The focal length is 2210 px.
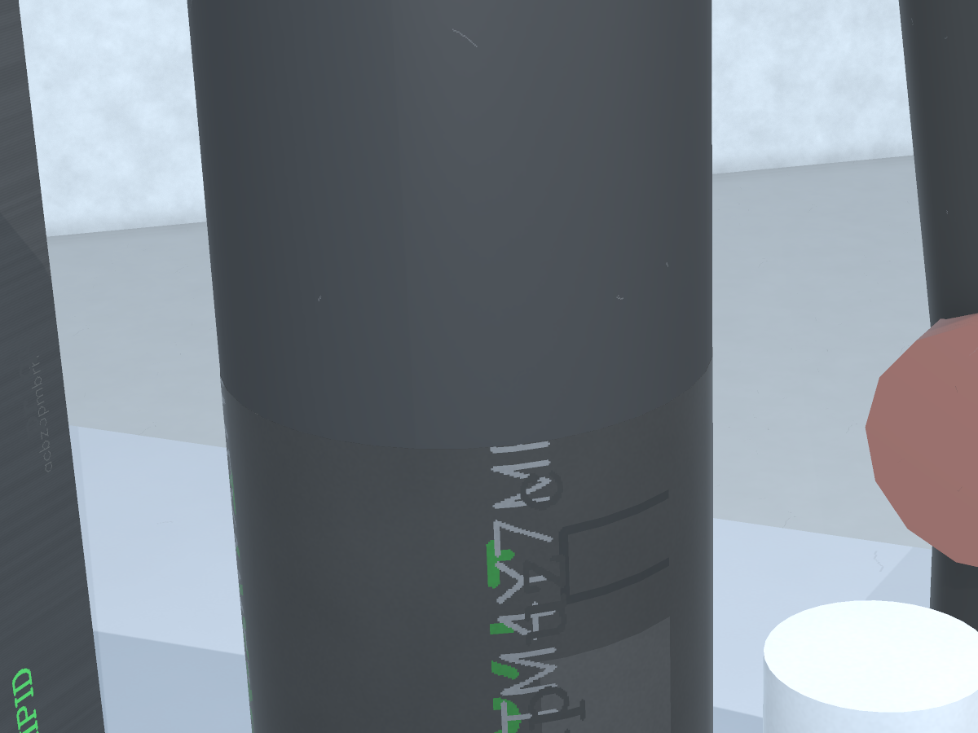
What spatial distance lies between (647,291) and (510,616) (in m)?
0.059

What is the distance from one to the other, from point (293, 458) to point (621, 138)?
77 millimetres

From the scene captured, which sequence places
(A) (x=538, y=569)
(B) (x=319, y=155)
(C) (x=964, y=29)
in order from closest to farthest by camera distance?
(B) (x=319, y=155)
(A) (x=538, y=569)
(C) (x=964, y=29)

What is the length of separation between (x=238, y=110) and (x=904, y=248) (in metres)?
3.157

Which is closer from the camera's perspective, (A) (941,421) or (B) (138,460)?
(A) (941,421)

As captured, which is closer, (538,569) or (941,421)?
(538,569)

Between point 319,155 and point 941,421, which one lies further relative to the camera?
point 941,421

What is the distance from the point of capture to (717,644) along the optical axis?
1.998 ft

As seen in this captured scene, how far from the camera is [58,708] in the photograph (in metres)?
0.487

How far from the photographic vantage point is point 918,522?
0.475m

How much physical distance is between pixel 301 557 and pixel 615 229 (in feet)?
0.258

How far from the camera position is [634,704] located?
38.4cm

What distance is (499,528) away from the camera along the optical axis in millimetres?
361

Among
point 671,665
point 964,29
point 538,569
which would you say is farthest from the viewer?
point 964,29

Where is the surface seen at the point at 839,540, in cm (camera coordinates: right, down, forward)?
(10.5, 5.2, 66.6)

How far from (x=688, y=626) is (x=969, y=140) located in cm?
12.5

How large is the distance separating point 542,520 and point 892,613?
7.7 cm

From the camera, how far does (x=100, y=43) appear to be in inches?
139.97

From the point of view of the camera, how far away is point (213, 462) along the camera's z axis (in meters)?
0.737

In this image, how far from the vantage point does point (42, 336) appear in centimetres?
46.3

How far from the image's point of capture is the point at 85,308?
332.0 cm

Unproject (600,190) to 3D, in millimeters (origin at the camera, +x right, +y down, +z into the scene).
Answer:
(17, -28, 346)

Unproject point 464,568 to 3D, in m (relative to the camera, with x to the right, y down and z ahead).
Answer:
(-0.004, 0.033, 0.363)
